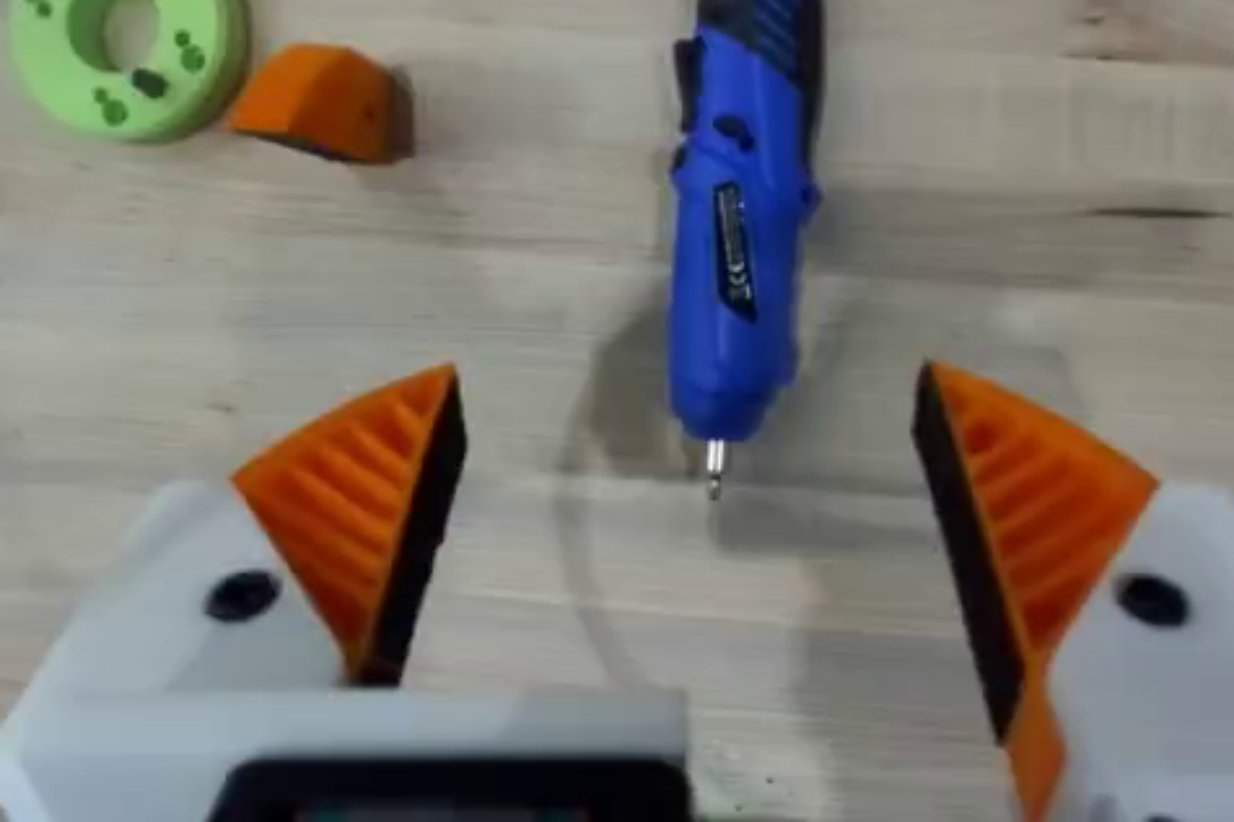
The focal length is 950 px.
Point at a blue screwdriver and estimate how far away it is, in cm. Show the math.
Pixel: (727, 177)
Endpoints: (674, 192), (816, 198)
Apparent size = sqrt((816 - 674)^2 + (198 - 192)^2) = 142 px
Actual size ≈ 5.3 cm
Depth = focal length * actual size / apparent size = 950 * 5.3 / 142 = 35.5 cm
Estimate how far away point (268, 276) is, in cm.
39.5
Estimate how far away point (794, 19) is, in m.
0.343
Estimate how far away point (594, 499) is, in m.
0.393
